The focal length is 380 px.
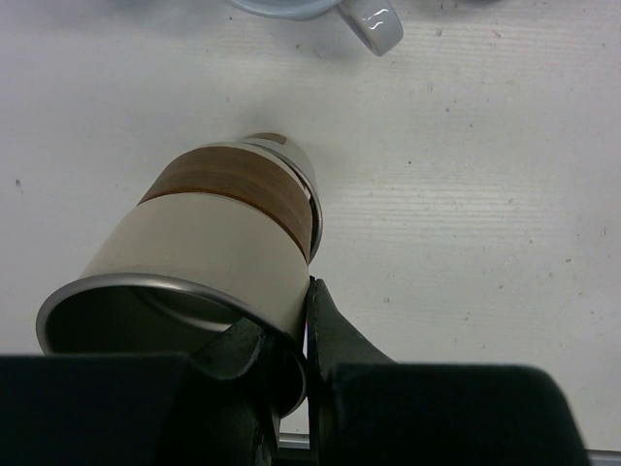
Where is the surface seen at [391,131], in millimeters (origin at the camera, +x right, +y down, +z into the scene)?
(50, -69, 251)

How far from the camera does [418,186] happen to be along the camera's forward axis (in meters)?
0.264

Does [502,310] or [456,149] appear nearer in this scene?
[456,149]

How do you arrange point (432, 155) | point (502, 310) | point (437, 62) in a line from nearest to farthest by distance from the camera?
point (437, 62)
point (432, 155)
point (502, 310)

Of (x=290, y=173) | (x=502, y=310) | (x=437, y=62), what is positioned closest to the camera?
(x=290, y=173)

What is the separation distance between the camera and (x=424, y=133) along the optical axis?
250 millimetres

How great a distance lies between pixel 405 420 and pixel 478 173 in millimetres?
254

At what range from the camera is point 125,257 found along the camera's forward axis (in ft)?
0.325

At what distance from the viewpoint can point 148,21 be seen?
9.21 inches

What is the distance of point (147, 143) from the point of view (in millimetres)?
263

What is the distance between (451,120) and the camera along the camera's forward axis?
0.807 ft

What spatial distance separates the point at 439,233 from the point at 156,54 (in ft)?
0.743

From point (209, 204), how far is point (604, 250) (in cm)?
29.1

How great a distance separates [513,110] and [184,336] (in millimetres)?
235

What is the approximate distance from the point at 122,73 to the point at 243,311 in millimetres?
223

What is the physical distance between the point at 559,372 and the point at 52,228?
43.0 centimetres

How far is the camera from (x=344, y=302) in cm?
30.2

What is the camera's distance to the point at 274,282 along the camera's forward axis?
0.360ft

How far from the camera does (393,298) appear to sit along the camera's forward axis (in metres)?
0.299

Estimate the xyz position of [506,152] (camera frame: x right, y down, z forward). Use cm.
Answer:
(12.8, -5.6, 25.2)

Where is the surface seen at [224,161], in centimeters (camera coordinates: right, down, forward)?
(-3.4, -2.8, 14.1)

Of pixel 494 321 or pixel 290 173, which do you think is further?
pixel 494 321

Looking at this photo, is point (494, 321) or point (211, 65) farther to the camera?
point (494, 321)
